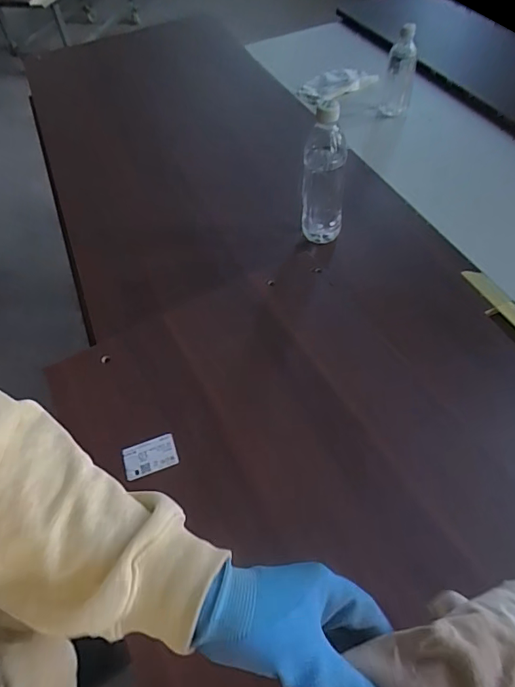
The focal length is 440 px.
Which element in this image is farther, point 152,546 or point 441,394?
point 441,394

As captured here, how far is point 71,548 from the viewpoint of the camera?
0.277 m

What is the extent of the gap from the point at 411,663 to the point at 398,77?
115.6 cm

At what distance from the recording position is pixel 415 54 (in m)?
1.028

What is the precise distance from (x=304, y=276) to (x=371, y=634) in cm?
50.7

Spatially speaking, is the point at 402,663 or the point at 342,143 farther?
the point at 342,143

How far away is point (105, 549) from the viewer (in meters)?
0.274

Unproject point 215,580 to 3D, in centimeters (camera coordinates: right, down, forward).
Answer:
(-2.5, 14.5, 27.2)

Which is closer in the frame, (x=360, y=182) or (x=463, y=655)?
(x=463, y=655)

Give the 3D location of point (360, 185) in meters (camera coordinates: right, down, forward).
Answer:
(0.200, -0.305, 0.862)

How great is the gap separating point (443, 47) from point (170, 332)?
101.4 cm

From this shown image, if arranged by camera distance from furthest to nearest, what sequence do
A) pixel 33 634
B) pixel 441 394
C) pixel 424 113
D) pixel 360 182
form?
pixel 424 113, pixel 360 182, pixel 441 394, pixel 33 634

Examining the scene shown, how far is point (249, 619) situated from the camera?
0.866 ft

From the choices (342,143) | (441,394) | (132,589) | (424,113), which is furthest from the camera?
(424,113)

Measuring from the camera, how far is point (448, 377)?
0.613 meters

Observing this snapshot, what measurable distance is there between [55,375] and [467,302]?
0.618 metres

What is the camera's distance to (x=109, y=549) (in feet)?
0.901

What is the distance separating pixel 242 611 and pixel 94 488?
12.1 centimetres

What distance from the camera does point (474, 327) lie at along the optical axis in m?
0.657

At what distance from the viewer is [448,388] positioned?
604 millimetres

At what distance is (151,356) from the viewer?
0.605 meters

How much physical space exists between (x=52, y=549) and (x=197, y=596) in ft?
0.313

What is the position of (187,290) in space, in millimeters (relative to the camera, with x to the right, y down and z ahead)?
(-112, -85, 715)
